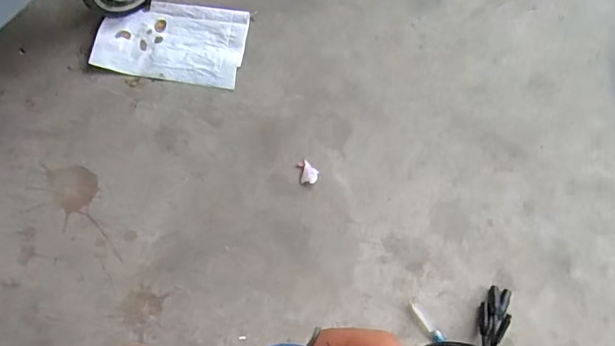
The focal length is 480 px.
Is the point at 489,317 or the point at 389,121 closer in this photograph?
the point at 489,317

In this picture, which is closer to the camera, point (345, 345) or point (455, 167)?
point (345, 345)

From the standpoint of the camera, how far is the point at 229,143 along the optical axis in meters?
0.56

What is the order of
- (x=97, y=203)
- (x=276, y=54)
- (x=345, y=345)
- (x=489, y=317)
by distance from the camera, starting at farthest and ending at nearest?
(x=276, y=54) > (x=97, y=203) > (x=489, y=317) > (x=345, y=345)

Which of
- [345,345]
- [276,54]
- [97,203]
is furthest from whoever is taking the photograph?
[276,54]

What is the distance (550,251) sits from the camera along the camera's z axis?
1.735 ft

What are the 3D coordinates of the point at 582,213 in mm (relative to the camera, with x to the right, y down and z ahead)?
(307, 45, 541)

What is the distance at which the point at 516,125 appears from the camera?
57.5 cm

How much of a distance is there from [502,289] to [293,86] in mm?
328

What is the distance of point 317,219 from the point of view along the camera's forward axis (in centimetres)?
53.4

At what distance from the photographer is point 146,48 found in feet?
1.95

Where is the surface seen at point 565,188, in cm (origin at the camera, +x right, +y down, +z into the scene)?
(29.3, 1.7, 54.8)

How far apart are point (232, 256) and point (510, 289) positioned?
29.8cm

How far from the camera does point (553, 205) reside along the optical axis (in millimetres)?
545

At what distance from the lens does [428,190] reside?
547 millimetres

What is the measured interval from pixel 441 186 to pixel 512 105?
139 millimetres

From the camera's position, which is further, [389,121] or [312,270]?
[389,121]

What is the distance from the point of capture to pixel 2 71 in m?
0.58

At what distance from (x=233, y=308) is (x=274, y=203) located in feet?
0.39

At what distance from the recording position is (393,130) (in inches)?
22.35

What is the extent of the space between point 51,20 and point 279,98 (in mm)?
300

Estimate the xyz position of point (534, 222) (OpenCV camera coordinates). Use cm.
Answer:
(25.3, 5.5, 54.1)

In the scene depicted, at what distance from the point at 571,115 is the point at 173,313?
507 millimetres
